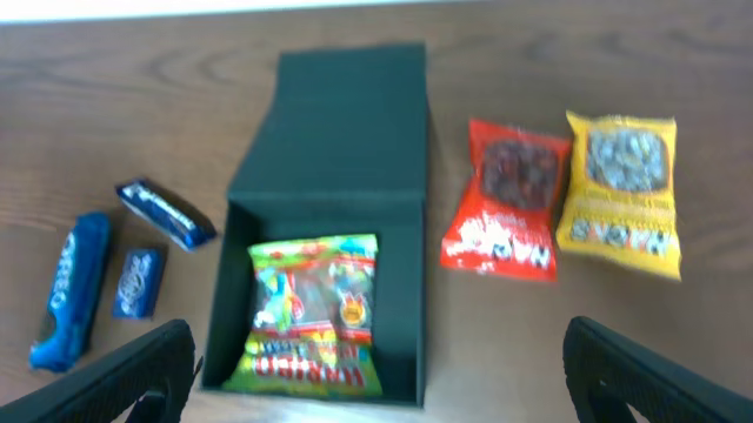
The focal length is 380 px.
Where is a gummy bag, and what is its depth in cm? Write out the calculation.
Location: (284, 364)
Edges: (239, 361), (373, 368)
Size in the image = √((373 − 239)² + (368 − 361)²) = 134 px
True size ≈ 12.8 cm
Distance = focal length × true size / size in the image = 380 × 12.8 / 134 = 36.3 cm
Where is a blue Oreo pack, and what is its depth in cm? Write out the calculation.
Location: (59, 346)
Edges: (50, 371), (100, 213)
Size in the image = √((100 − 50)² + (371 − 213)²) = 166 px
True size ≈ 17.8 cm
Distance = focal length × true size / size in the image = 380 × 17.8 / 166 = 40.7 cm
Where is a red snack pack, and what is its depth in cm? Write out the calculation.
Location: (498, 242)
Edges: (496, 274), (521, 131)
Size in the image = √((521 − 496)² + (274 − 131)²) = 145 px
True size ≈ 15.8 cm
Distance = focal length × true size / size in the image = 380 × 15.8 / 145 = 41.4 cm
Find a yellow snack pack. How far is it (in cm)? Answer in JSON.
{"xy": [618, 227], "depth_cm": 37.3}
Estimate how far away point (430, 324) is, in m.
0.40
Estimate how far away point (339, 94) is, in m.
0.49
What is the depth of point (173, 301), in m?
0.45
